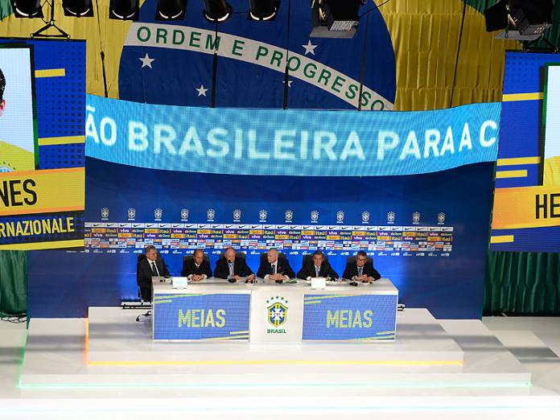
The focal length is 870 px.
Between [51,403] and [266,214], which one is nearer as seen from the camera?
[51,403]

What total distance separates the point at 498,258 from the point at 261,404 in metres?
4.32

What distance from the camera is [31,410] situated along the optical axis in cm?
761

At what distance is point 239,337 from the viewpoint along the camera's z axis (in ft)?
27.9

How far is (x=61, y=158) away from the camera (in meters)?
8.48

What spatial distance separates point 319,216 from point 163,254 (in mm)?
1833

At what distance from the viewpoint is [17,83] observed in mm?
8249

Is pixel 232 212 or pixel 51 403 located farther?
pixel 232 212

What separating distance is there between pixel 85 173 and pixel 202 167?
1.34 m

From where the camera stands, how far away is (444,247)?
10.3m

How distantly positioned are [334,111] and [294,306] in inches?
88.4

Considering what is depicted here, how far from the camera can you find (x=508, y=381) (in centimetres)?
842

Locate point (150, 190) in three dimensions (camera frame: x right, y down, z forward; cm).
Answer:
(-145, -22, 974)

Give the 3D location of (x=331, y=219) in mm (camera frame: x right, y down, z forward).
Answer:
(589, 107, 10026)

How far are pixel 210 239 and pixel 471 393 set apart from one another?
11.2ft

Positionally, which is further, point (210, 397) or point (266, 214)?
point (266, 214)

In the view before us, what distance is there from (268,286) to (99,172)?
2.50 meters

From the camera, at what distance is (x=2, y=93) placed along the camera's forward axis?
8.25m

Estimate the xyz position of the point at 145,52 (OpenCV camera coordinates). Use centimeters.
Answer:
(-147, -172, 951)

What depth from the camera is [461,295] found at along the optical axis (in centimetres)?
1040

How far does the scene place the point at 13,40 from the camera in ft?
26.7
